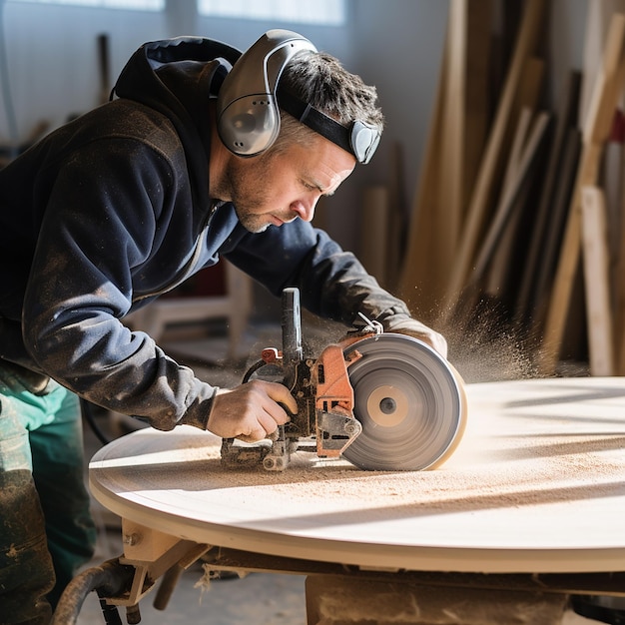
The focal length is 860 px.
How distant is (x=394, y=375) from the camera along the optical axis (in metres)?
1.95

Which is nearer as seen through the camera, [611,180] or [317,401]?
[317,401]

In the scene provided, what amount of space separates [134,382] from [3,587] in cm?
64

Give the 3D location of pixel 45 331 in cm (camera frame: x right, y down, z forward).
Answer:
(-54, 4, 172)

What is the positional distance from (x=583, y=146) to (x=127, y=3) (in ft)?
15.6

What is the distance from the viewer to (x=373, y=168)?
854 cm

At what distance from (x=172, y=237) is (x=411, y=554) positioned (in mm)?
1000

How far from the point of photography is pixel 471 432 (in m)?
2.25

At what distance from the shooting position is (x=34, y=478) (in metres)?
2.34

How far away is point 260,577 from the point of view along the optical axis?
3678 millimetres

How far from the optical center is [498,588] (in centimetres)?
152

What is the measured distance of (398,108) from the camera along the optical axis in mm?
8094

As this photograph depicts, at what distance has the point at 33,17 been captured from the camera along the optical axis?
25.3ft

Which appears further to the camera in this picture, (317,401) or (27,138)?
(27,138)

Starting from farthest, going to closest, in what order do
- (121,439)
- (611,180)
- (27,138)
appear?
(27,138)
(611,180)
(121,439)

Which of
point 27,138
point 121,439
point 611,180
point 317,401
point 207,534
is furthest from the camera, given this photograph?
point 27,138

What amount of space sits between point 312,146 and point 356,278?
1.99ft

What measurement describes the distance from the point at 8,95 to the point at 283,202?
21.2 feet

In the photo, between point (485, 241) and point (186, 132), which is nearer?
point (186, 132)

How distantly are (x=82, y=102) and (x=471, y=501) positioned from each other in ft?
23.6

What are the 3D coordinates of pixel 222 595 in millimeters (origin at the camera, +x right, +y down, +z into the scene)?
(-373, 1168, 3529)

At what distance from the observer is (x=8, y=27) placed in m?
7.64

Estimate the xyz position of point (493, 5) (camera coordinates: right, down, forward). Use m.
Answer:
(1.39, -2.35, 6.54)
